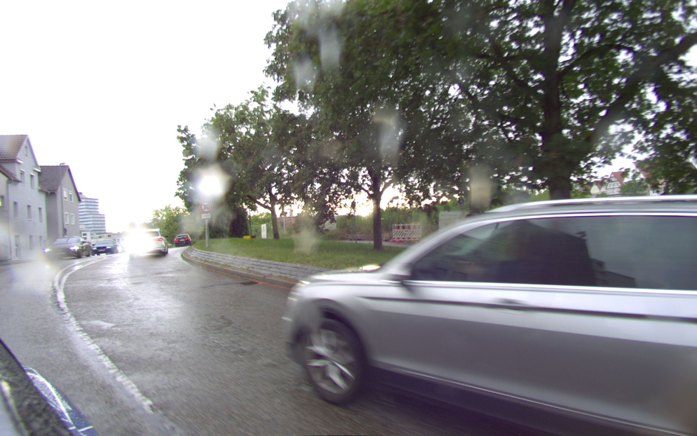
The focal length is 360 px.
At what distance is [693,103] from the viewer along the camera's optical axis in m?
8.94

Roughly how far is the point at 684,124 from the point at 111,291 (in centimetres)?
1515

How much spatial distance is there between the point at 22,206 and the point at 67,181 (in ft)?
49.9

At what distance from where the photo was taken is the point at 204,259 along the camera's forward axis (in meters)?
14.3

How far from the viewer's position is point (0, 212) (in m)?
27.8

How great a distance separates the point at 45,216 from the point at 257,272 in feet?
124

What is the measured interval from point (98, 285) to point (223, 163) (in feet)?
38.8

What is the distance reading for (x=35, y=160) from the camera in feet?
111

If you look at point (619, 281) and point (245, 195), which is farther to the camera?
point (245, 195)

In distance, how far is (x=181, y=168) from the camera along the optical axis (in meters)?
22.5

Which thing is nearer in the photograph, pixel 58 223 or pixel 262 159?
pixel 262 159

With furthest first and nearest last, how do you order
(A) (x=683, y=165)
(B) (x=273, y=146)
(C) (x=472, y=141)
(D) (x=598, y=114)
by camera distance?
(B) (x=273, y=146), (A) (x=683, y=165), (C) (x=472, y=141), (D) (x=598, y=114)

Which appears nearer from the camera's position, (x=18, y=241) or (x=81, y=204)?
(x=18, y=241)

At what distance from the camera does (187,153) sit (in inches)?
798

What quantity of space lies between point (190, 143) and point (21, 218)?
21154 millimetres

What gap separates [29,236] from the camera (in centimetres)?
3185

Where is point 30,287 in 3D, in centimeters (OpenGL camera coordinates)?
(-869, -192, -1007)

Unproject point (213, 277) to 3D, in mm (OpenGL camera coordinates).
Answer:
(-3860, -1745, -10805)

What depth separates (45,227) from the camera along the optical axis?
1411 inches

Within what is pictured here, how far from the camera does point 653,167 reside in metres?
10.2

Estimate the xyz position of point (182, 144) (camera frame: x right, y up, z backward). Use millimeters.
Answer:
(-9138, 3999, -20625)

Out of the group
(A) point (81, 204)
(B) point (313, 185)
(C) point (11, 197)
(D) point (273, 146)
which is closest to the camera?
(B) point (313, 185)

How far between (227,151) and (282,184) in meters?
6.44
